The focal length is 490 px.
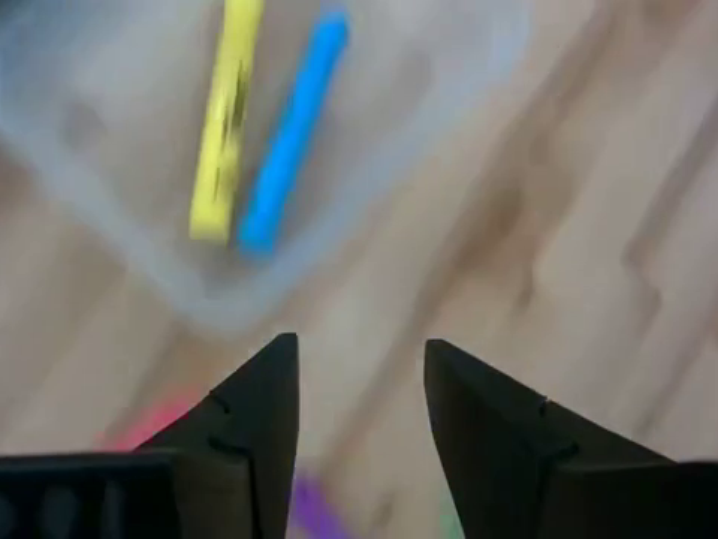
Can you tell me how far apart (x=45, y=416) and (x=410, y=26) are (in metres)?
0.257

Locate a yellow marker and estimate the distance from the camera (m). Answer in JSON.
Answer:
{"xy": [228, 122], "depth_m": 0.203}

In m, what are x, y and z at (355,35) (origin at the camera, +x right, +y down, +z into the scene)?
(-0.002, -0.118, 0.244)

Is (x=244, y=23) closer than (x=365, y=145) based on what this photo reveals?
Yes

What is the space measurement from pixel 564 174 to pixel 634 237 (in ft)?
0.200

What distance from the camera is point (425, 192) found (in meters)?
0.258

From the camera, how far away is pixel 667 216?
1.008ft

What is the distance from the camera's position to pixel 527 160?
27.7 centimetres

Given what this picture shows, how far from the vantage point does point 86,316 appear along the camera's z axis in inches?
8.09

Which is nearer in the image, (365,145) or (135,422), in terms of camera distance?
(135,422)

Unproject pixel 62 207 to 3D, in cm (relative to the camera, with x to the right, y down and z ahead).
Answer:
(-13.0, -2.7, 20.2)

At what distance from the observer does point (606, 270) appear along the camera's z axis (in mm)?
294

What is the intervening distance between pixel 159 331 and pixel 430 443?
150 millimetres

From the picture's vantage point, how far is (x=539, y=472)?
0.209 feet

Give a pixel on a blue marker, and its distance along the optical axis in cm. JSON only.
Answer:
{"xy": [289, 134], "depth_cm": 21.3}

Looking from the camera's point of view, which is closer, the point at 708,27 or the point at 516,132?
the point at 516,132

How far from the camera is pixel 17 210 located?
19.6 centimetres

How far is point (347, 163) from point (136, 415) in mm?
156

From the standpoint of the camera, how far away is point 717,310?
1.050 feet
